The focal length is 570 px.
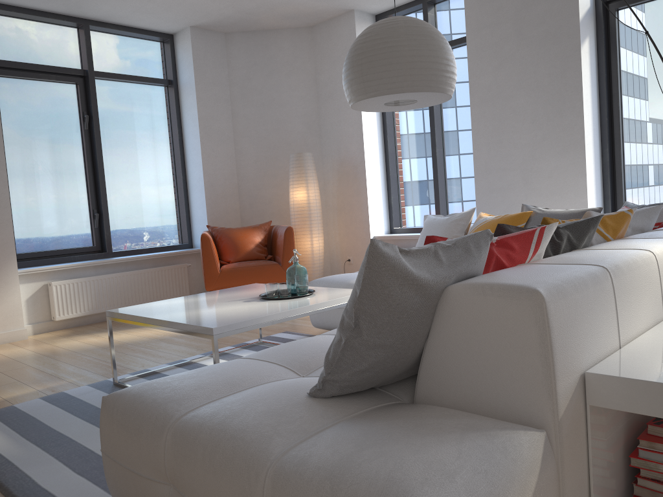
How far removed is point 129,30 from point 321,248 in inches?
121

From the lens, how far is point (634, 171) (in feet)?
15.5

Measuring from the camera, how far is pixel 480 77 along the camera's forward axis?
5103mm

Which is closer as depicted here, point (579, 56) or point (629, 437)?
point (629, 437)

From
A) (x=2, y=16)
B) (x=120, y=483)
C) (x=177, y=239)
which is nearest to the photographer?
(x=120, y=483)

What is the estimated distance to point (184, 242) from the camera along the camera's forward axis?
6585 mm

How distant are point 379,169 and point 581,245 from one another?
14.1 feet

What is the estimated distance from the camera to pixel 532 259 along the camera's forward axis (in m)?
1.84

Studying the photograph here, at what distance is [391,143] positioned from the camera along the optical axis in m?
6.38

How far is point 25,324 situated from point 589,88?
17.1 feet

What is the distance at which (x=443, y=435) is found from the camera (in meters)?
1.21

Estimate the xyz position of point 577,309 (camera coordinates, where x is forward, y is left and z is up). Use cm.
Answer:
(138, -59, -15)

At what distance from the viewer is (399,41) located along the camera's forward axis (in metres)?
2.76

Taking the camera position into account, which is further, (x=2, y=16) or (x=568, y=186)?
(x=2, y=16)

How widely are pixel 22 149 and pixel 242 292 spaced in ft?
10.4

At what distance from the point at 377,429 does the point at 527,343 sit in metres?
0.39

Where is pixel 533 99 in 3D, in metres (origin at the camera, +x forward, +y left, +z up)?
(4.79, -1.69, 1.24)

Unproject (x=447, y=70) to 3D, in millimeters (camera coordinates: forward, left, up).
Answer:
(2833, -570, 877)

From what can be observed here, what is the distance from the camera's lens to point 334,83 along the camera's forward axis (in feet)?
20.8

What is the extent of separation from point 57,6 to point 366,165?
3.34 metres

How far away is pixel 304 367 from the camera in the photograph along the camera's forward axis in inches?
75.1

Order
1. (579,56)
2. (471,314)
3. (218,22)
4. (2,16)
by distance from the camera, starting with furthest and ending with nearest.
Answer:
(218,22), (2,16), (579,56), (471,314)

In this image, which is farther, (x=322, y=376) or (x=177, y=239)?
(x=177, y=239)
